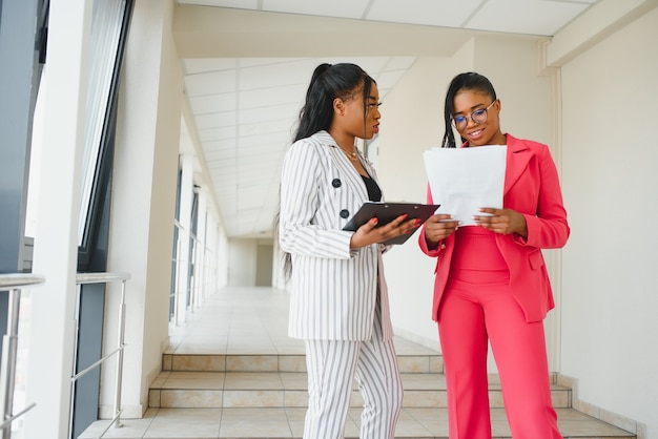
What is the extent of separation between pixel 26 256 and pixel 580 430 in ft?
9.87

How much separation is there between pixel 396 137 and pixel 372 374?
459 centimetres

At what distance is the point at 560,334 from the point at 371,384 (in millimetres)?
2677

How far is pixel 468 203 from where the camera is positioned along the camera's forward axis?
1.71 meters

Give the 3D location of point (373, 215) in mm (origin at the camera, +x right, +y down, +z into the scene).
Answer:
(118, -10, 1537)

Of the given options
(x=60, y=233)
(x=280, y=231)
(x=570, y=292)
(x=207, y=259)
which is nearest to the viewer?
(x=280, y=231)

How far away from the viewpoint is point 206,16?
3881 mm

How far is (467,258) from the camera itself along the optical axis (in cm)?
177

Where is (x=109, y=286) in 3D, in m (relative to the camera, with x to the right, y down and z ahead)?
(-1.22, 0.37, 3.24)

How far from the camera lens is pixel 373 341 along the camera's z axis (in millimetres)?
1785

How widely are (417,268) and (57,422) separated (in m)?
3.70

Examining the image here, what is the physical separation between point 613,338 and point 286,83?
3613 mm

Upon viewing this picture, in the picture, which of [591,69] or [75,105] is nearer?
[75,105]

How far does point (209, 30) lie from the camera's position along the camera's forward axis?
151 inches

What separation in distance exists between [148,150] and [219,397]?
61.6 inches

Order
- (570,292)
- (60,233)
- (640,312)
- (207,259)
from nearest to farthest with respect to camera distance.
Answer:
(60,233)
(640,312)
(570,292)
(207,259)

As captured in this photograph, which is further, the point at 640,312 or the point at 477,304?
the point at 640,312

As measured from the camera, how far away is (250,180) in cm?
1014

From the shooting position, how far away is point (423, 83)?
5.32 metres

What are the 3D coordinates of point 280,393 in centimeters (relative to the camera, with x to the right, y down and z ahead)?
(-31, 109, 367)

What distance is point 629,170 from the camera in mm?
3363

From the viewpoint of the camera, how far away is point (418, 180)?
17.2 ft

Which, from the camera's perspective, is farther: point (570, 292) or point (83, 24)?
point (570, 292)
